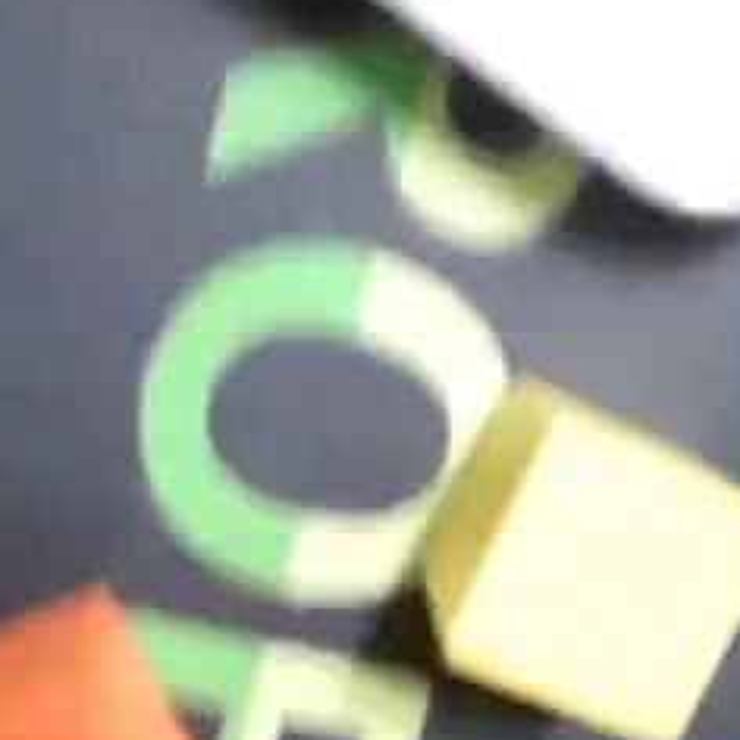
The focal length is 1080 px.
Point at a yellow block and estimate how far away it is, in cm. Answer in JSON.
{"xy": [591, 559], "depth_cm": 10.8}
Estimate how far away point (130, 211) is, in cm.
11.7
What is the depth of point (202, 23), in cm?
11.4
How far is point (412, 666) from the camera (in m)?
0.133
